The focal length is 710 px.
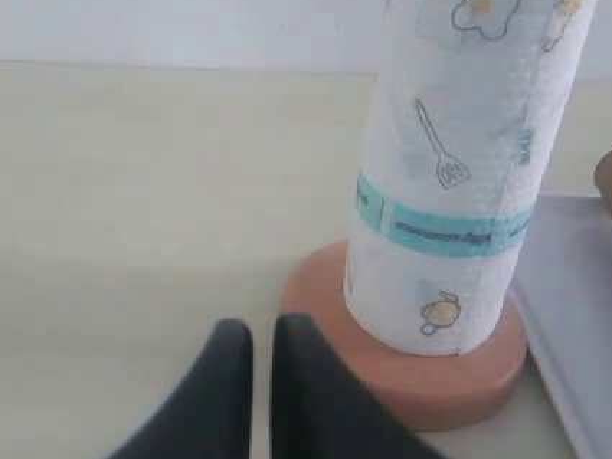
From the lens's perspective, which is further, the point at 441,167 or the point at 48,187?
the point at 48,187

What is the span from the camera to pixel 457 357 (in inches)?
14.15

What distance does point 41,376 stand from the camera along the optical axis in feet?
1.137

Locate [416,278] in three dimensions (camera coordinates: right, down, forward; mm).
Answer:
(49, 22, 317)

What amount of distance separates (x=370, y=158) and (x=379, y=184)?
12 millimetres

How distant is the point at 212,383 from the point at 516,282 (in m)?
0.378

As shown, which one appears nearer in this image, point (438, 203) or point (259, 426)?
point (259, 426)

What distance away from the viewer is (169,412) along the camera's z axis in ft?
0.270

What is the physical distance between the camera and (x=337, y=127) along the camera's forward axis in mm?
603

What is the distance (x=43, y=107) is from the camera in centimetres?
58.4

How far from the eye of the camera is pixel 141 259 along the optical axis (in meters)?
0.430

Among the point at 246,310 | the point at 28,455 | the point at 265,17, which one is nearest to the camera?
the point at 28,455

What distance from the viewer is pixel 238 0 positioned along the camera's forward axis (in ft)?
2.096

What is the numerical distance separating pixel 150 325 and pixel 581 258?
0.911 ft

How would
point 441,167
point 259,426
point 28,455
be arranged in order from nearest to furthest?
point 259,426, point 441,167, point 28,455

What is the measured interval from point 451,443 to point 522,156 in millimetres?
145

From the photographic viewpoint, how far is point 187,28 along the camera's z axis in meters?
0.651

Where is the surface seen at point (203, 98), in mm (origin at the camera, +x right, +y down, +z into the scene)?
(-92, -117, 627)

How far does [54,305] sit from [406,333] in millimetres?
193

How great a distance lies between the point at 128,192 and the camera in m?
0.489

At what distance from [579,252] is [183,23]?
1.296 ft

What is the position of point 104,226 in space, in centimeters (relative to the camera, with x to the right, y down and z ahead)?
(-13.1, -0.2, 45.3)

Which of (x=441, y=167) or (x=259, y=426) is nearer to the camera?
(x=259, y=426)
